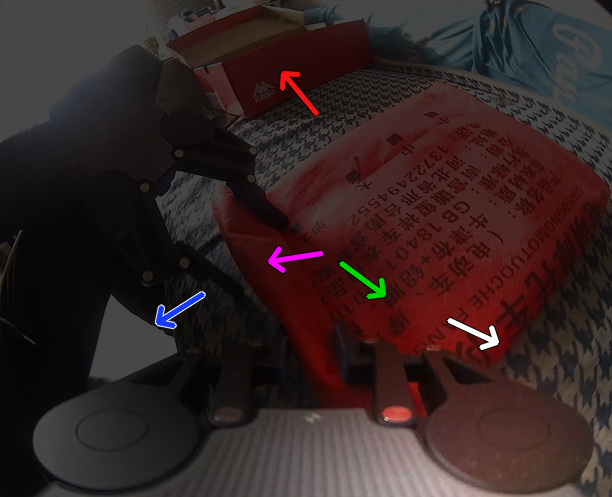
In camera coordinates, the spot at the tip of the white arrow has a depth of 13cm.
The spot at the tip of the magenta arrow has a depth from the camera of 17cm.
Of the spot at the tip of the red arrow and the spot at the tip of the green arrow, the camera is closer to the spot at the tip of the green arrow.
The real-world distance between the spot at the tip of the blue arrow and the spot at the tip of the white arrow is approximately 44cm.
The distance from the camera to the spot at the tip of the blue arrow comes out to 39cm.
